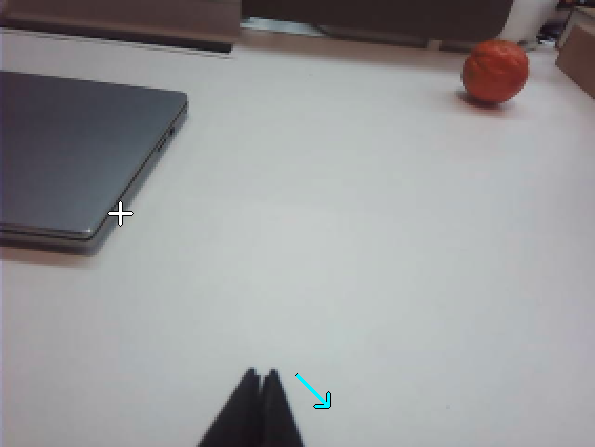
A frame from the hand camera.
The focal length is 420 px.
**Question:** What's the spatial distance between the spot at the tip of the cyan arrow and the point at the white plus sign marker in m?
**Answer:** 0.201 m

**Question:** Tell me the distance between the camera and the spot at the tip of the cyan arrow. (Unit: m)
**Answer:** 0.212 m

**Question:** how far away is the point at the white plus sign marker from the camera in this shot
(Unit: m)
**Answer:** 0.309 m

